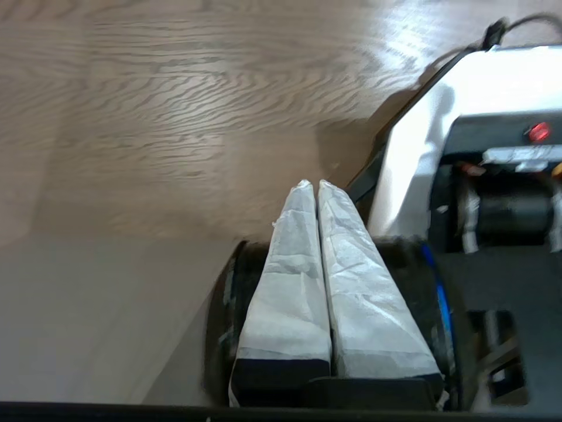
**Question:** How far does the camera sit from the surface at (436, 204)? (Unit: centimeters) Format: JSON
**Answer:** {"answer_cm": 66.1}

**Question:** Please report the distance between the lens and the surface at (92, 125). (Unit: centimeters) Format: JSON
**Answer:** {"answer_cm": 89.5}

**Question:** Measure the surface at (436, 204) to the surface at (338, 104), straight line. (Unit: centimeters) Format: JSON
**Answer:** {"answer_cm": 31.8}

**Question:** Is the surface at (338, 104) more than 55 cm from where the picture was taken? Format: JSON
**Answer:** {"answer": true}

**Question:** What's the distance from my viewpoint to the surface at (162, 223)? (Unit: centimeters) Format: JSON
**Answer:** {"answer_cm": 93.5}

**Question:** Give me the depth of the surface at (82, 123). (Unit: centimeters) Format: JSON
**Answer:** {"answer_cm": 89.6}

